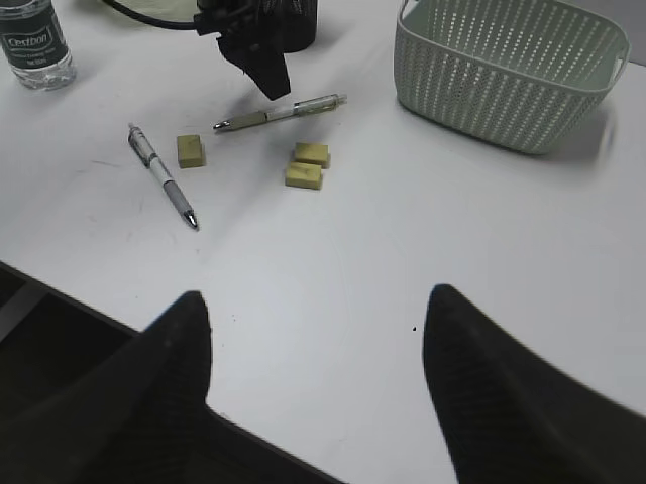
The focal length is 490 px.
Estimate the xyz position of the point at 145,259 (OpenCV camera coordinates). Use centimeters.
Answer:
(-14.1, 2.9, 39.1)

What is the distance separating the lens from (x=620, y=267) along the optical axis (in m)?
0.410

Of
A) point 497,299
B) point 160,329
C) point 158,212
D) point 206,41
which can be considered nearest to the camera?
point 160,329

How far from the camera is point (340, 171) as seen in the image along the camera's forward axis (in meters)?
0.462

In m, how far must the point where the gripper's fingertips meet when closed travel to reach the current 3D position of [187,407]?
0.036

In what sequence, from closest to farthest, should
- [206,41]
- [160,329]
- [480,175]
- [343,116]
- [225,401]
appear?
[160,329], [225,401], [480,175], [343,116], [206,41]

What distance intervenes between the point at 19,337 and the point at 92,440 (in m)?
1.182

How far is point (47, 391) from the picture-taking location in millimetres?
989

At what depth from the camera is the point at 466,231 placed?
426 millimetres

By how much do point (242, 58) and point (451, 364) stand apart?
32.6 centimetres

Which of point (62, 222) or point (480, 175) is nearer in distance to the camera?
point (62, 222)

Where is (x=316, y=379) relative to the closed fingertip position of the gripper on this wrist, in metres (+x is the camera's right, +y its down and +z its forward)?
(-0.005, 0.082, 0.218)

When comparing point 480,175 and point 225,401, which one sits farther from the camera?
point 480,175

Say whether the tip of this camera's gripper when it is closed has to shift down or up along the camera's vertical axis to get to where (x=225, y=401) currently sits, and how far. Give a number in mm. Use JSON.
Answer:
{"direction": "down", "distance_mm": 92}

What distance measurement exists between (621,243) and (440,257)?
0.522ft

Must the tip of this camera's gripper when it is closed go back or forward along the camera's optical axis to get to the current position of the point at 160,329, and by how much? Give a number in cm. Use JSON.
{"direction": "back", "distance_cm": 2.5}

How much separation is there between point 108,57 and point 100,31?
0.054 metres

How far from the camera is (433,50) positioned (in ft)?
1.460

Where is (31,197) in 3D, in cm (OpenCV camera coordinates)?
(-24.8, -2.2, 42.3)

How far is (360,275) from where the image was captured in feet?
1.288

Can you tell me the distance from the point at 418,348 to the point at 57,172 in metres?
0.343

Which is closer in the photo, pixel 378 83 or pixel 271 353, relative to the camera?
pixel 271 353

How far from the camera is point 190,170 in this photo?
452mm

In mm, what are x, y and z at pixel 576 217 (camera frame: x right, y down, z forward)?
(223, -5, 443)

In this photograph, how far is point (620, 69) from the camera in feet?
1.456

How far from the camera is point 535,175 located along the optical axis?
1.548ft

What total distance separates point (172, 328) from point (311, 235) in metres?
0.318
